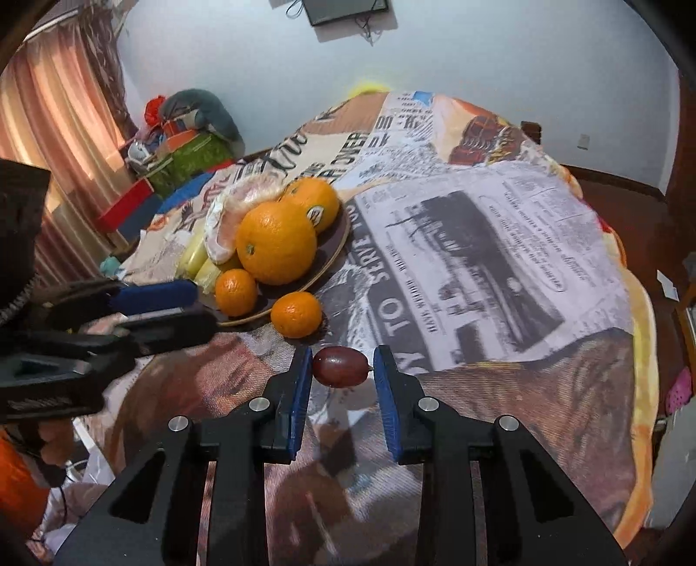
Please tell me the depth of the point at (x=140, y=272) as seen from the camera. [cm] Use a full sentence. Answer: The camera sees the point at (x=140, y=272) at a depth of 30.9 cm.
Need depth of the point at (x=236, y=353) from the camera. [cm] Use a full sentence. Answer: Relative to the camera, the point at (x=236, y=353) sits at a depth of 18.5 cm.
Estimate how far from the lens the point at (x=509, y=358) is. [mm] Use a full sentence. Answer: The distance between the lens and the point at (x=509, y=358) is 143 mm.
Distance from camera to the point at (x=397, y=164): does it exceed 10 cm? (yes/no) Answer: Yes
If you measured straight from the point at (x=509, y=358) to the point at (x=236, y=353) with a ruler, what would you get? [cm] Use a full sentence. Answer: From the point at (x=509, y=358) to the point at (x=236, y=353) it is 18.9 cm.
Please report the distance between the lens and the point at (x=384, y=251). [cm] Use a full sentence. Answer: The point at (x=384, y=251) sits 21.8 cm from the camera.
